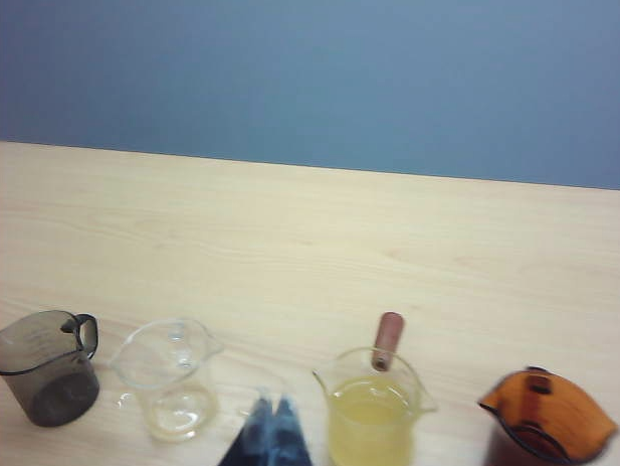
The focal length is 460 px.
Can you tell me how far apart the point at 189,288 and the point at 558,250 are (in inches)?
15.04

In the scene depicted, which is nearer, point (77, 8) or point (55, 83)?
point (77, 8)

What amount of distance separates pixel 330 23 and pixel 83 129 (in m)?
0.442

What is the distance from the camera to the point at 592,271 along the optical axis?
0.448 m

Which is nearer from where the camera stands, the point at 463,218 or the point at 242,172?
the point at 463,218

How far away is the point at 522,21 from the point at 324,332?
0.398 meters

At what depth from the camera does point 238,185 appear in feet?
2.073

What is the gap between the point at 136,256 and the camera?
1.637ft

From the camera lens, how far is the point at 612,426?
0.244 m

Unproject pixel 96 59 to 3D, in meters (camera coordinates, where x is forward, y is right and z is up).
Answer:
(0.667, -0.307, 0.250)

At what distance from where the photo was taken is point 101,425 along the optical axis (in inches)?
12.89

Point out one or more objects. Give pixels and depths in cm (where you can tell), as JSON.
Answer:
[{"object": "empty clear cup", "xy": [170, 376]}, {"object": "reddish-brown stub handle", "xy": [388, 338], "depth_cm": 32.3}]

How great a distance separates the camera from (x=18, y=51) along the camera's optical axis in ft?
2.283

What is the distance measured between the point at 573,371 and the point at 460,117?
1.112ft

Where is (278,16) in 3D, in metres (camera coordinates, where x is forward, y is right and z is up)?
(0.565, -0.038, 0.266)

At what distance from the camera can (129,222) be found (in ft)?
1.834

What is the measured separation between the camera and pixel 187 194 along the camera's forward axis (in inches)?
24.19
